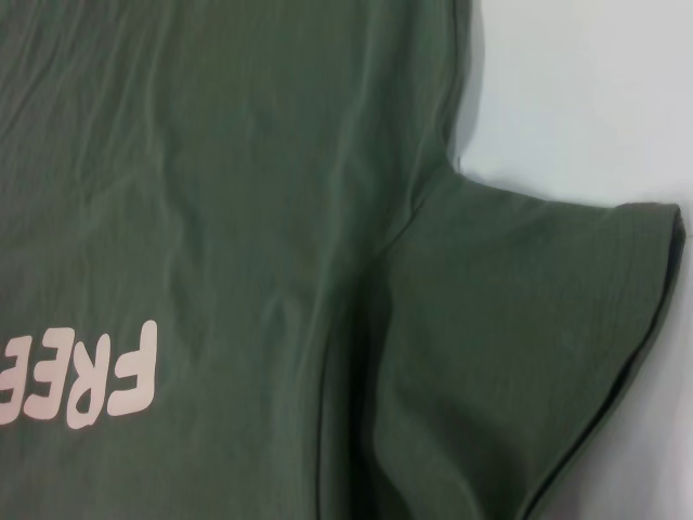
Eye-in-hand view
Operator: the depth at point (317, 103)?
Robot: It's roughly 0.323 metres from the lens.
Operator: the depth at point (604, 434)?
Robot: It's roughly 0.206 metres from the lens.
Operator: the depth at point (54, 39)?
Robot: It's roughly 0.513 metres from the lens.
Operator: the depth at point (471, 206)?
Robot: It's roughly 0.255 metres from the lens.
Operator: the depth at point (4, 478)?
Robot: It's roughly 0.381 metres from the lens.
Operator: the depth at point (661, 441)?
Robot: It's roughly 0.197 metres from the lens.
